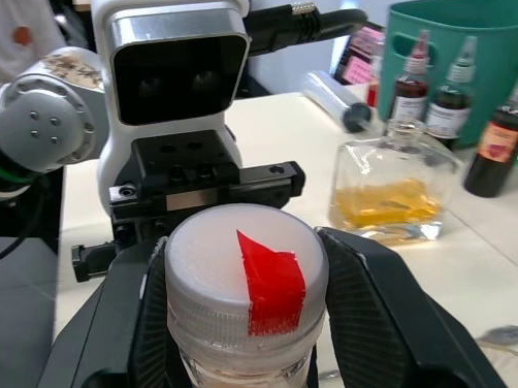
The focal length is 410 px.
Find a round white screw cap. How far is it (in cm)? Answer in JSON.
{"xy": [245, 260], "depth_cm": 8.7}
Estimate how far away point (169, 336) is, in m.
0.110
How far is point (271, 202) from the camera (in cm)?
15.7
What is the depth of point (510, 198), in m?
0.435
